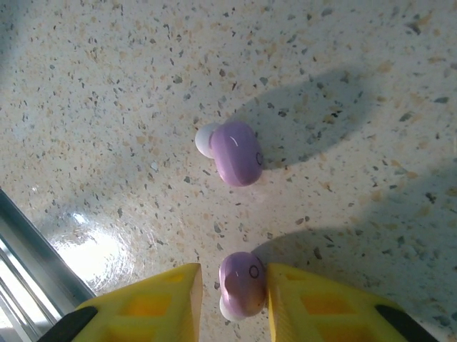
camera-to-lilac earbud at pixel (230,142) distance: 88 millimeters
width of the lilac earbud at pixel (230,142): 16 millimeters
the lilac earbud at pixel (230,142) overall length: 25 millimeters
